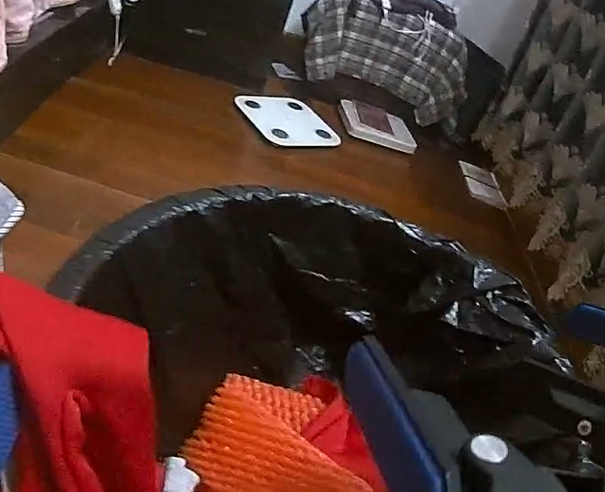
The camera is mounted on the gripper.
Identify the one closer to the camera: point (44, 338) or point (497, 1).
Answer:
point (44, 338)
the depth at point (510, 77)?
Answer:
around 1.83 meters
Ranking point (115, 28) and point (447, 171) by distance from the camera, which comes out farther?
Answer:
point (447, 171)
What is the direct line distance between point (179, 36) and point (44, 338)?
Answer:
around 1.73 meters
Depth reading at point (267, 23)?
Answer:
around 1.61 meters
